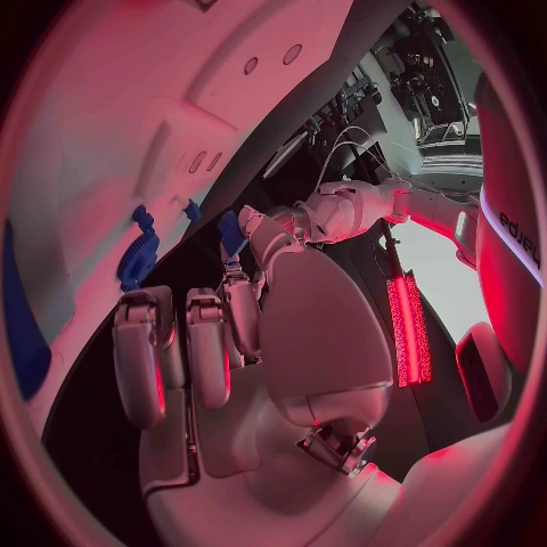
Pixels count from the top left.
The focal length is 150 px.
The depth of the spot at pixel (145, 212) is 10.7 centimeters.
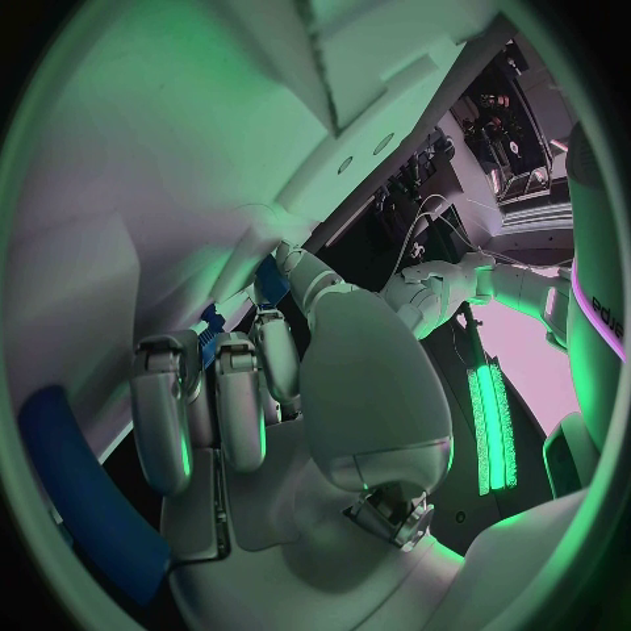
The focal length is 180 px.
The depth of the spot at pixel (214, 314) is 12.8 centimeters.
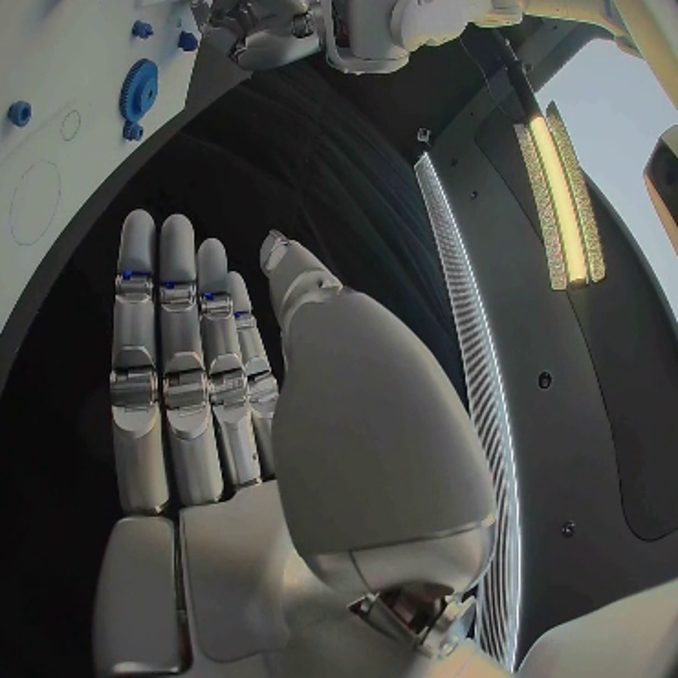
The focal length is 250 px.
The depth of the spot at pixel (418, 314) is 125.3 centimeters.
